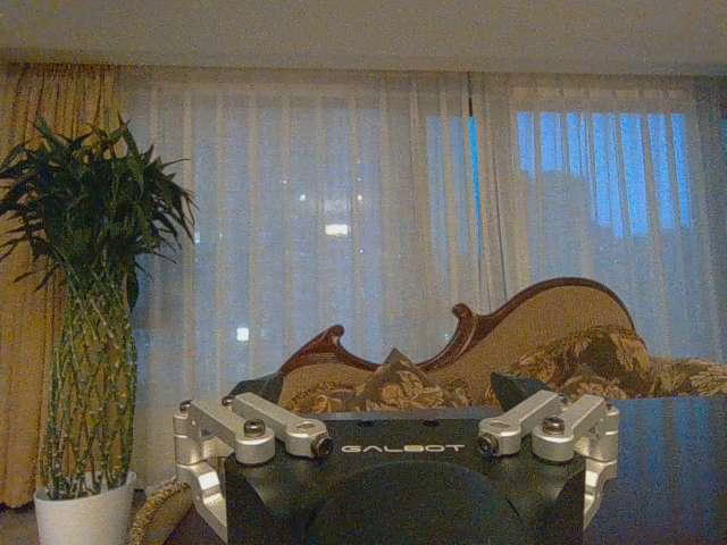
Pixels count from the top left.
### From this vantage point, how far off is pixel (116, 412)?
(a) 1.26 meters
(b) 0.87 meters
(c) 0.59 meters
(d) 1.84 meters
d

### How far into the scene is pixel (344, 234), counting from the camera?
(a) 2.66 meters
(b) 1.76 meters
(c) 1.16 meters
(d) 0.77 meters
a

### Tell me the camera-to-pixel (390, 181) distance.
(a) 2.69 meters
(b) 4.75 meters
a

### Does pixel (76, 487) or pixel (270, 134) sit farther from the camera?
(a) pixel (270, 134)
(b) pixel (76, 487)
a

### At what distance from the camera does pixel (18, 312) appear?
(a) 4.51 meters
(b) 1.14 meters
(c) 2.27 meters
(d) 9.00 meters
c

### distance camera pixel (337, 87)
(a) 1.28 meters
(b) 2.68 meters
b

